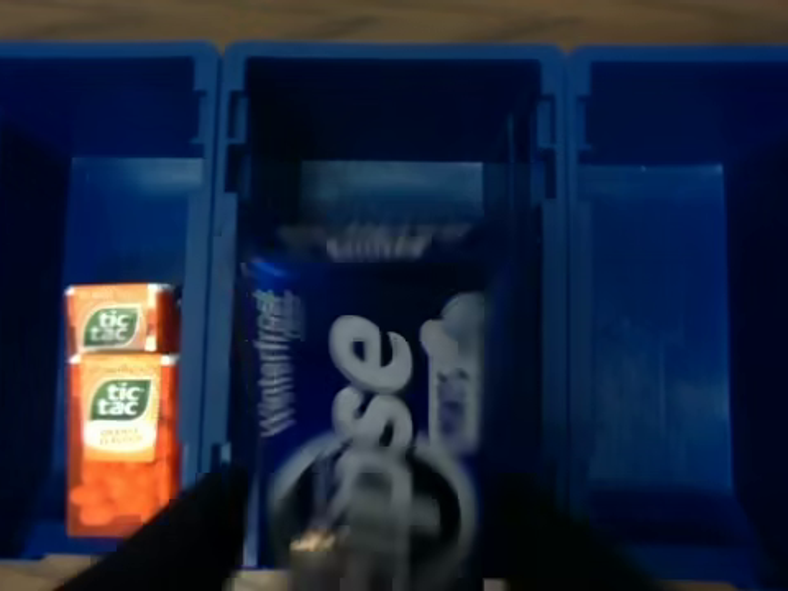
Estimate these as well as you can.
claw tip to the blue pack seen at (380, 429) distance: 1.6cm
